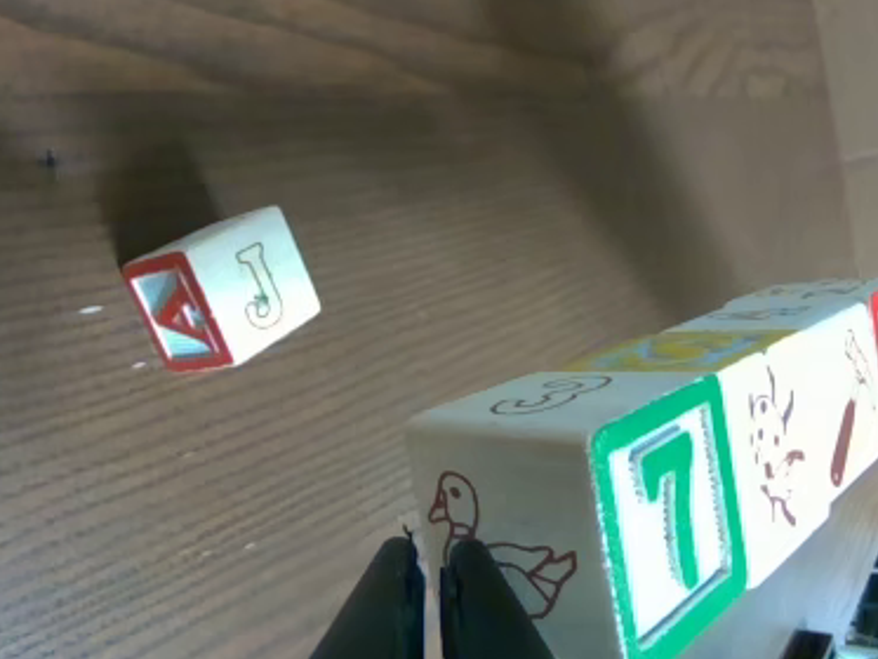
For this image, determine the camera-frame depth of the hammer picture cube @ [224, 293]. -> It's roughly 0.17 m from the lens.
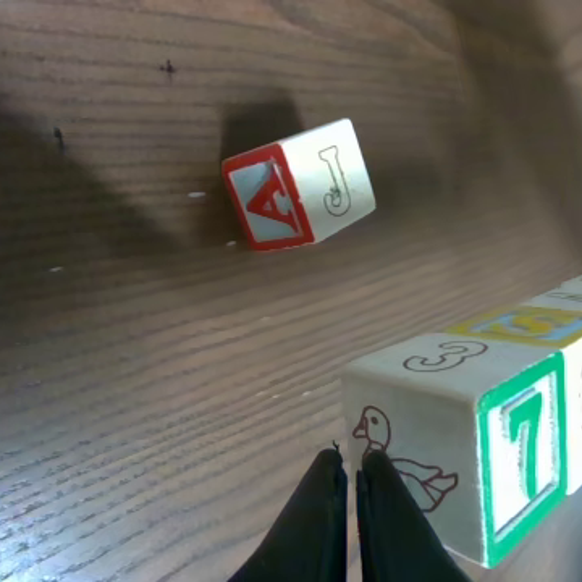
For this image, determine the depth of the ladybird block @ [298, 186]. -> It's roughly 0.14 m from the lens.
